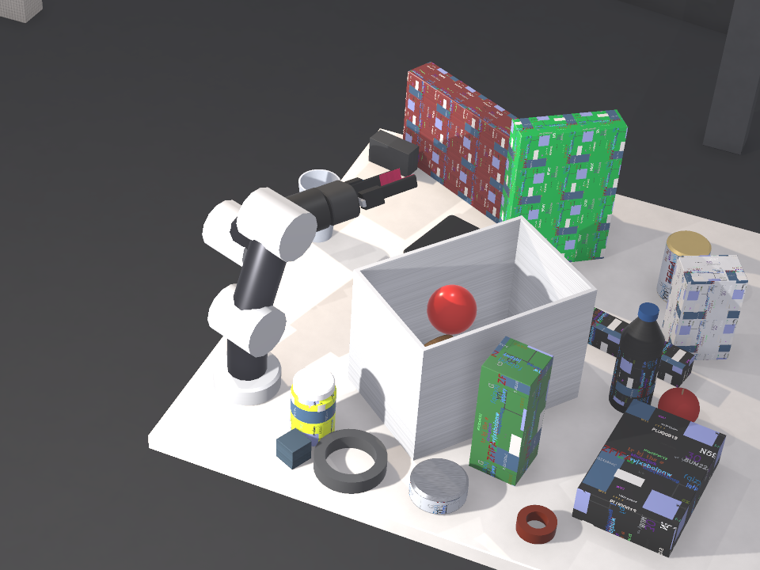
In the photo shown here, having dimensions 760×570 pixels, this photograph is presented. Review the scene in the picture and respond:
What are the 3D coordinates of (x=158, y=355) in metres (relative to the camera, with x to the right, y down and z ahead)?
(-0.514, 0.164, 3.645)

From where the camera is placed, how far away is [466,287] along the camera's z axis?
246.8 centimetres

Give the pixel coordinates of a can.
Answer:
[438, 486]

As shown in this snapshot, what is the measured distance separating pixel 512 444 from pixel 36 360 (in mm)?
1675

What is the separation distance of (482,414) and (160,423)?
0.491 m

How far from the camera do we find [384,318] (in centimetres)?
227.4

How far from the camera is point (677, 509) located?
2202 millimetres

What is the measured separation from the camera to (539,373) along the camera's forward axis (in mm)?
2192

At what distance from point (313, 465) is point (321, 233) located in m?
0.536

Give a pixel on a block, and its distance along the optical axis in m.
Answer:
(393, 153), 2.864 m

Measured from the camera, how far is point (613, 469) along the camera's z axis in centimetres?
225.5

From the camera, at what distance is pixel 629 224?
2.805 m

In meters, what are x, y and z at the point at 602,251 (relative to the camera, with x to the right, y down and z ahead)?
(0.385, -0.058, 2.713)

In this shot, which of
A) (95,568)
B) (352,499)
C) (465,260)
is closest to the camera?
(352,499)

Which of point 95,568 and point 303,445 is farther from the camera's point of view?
point 95,568

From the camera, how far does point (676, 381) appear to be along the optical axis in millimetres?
2477

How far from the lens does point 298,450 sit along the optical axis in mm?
2288

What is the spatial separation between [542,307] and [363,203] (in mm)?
345
